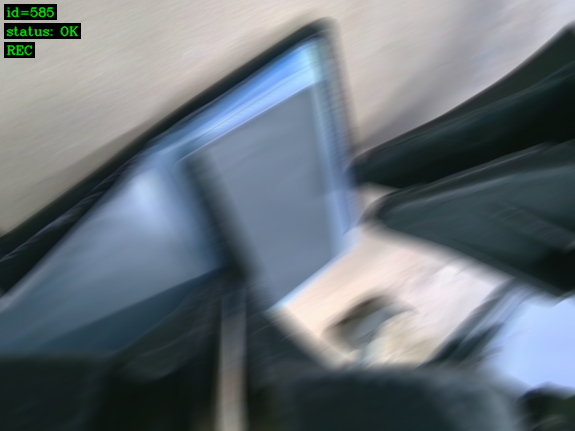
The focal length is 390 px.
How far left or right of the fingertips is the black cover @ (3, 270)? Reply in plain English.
It's 0.057 m left.

